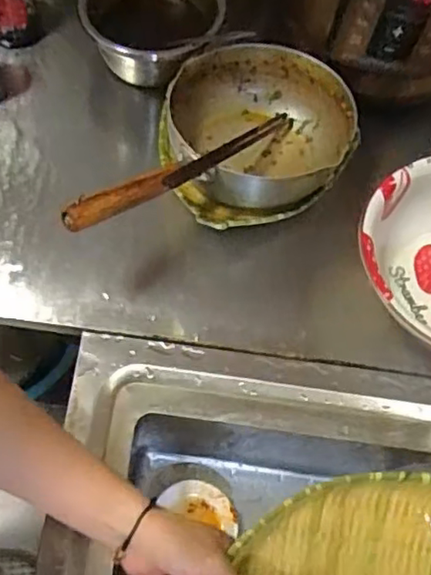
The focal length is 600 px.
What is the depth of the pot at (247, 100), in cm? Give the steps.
Edges: (159, 135), (360, 135)
Actual size ≈ 23.0 cm
Apparent size = 360 - 159 = 201 px
Distance from the camera = focal length * actual size / apparent size = 600 * 23.0 / 201 = 68.7 cm
